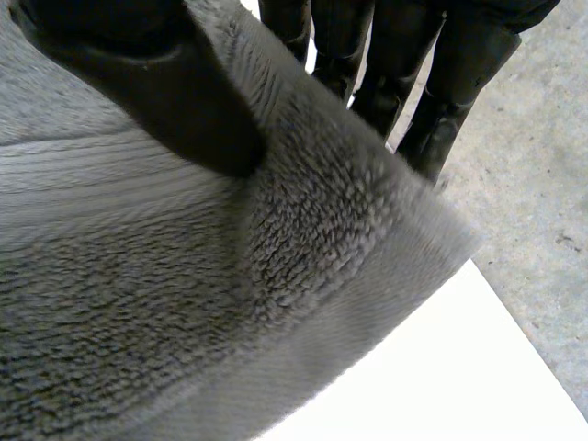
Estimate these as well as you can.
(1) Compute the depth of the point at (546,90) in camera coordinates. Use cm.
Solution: Approximately 43 cm.
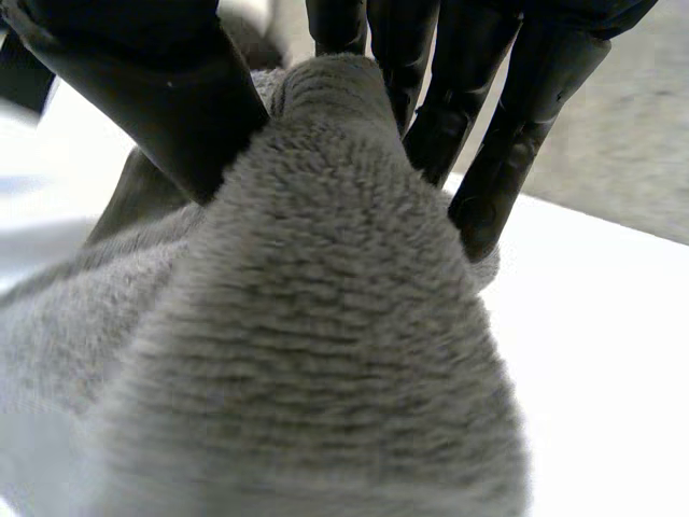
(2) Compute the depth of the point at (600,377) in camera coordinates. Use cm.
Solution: Approximately 30 cm.
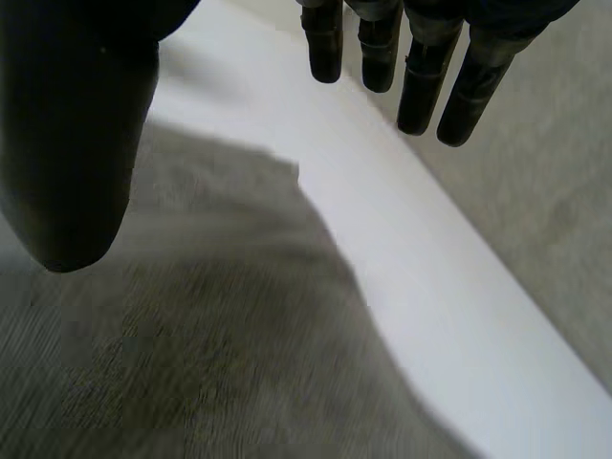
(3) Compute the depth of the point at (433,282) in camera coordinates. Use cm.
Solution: Approximately 43 cm.
